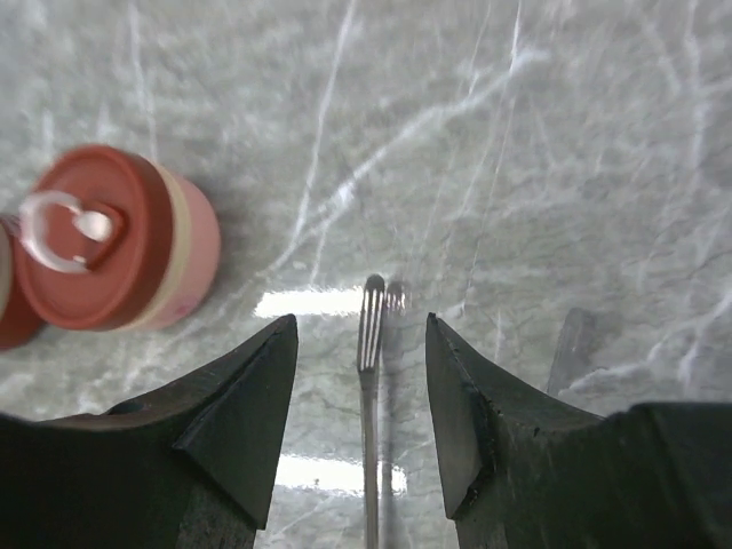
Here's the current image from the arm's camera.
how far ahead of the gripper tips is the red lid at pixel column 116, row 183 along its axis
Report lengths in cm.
Approx. 12.9 cm.

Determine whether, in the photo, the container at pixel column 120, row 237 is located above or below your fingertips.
Above.

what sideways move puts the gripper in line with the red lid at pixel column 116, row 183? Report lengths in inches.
Left: 5.9 in.

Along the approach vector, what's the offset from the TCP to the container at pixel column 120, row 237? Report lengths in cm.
Approx. 10.1 cm.

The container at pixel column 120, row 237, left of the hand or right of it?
Left.

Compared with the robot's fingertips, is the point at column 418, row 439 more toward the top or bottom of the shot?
Bottom.

